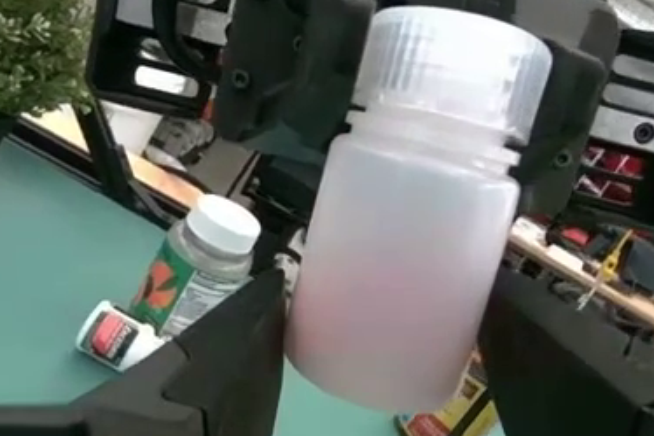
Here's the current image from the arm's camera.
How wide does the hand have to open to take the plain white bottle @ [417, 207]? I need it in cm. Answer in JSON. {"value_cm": 3.1}
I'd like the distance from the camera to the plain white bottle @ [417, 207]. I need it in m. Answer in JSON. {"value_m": 0.084}
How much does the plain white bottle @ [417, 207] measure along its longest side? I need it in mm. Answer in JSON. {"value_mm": 62}
